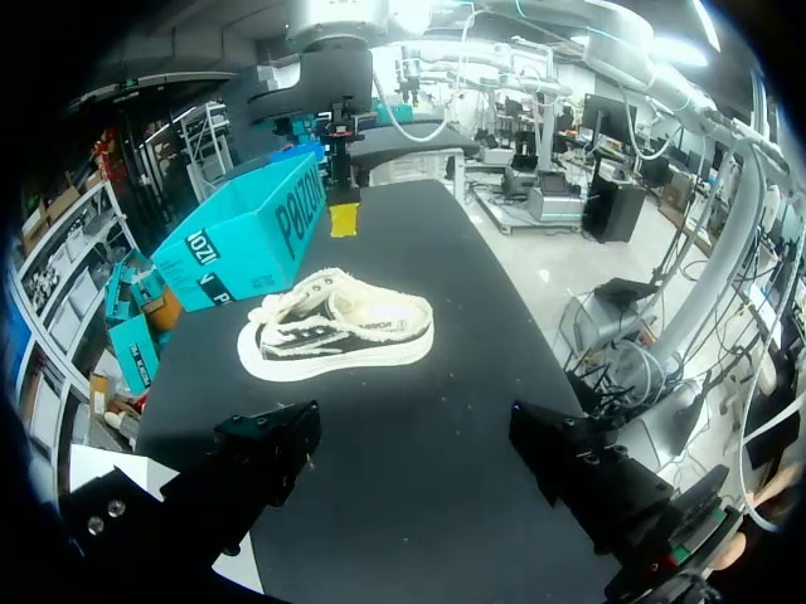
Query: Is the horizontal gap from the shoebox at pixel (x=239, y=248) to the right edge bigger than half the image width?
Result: yes
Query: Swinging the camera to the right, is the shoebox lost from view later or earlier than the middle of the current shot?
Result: earlier
